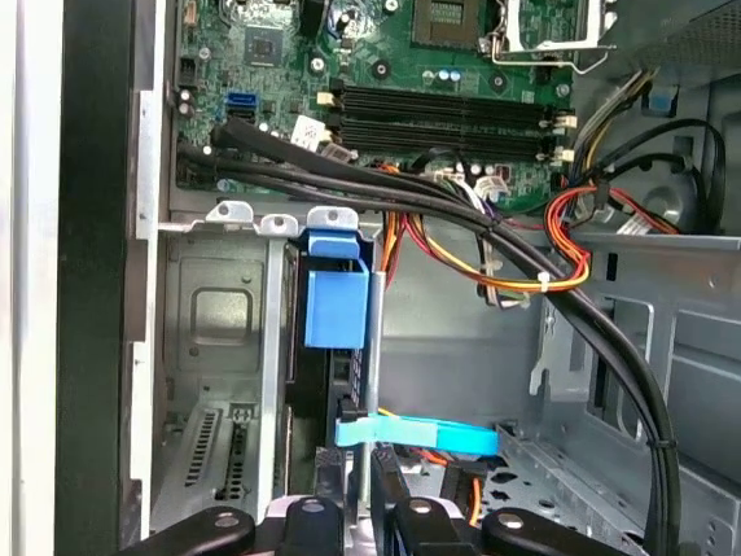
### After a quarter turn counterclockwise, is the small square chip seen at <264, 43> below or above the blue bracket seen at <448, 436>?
below

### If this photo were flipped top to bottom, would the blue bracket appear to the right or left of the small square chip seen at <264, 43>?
right

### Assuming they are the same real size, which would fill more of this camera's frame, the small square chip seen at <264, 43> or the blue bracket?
the blue bracket

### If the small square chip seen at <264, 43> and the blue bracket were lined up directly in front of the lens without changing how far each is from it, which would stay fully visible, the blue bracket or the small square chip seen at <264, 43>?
the blue bracket

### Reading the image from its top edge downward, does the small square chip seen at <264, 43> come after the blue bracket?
no

